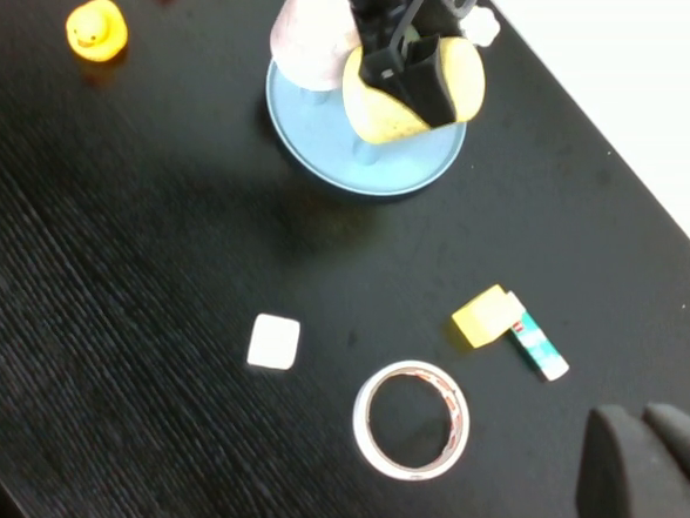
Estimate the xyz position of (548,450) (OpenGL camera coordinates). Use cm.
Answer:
(17.5, -16.5, -61.4)

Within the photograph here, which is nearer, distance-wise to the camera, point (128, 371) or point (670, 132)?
point (128, 371)

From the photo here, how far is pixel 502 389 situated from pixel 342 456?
0.514 feet

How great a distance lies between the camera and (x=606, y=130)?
0.75m

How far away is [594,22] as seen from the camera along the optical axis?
692mm

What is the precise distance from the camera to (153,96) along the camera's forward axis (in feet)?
2.03

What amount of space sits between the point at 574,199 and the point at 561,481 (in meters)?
0.27

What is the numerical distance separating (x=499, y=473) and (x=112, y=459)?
31.0cm

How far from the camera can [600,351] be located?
2.161 ft

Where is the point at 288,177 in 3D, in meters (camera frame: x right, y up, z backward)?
(-0.050, 0.072, -0.627)

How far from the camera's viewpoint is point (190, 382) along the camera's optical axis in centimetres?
55.1

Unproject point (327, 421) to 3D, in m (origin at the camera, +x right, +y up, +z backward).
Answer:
(-0.014, -0.130, -0.569)

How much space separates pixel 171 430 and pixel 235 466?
0.181 ft

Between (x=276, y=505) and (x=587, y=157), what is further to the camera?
(x=587, y=157)

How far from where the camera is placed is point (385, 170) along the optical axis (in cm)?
64.5

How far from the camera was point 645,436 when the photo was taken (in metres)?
0.10

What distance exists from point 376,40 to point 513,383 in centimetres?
33.4

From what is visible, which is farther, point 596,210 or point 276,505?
point 596,210

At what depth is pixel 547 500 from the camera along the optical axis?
0.60 metres

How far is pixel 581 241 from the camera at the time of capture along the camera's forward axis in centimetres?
69.1

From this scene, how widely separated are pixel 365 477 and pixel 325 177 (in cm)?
25.7
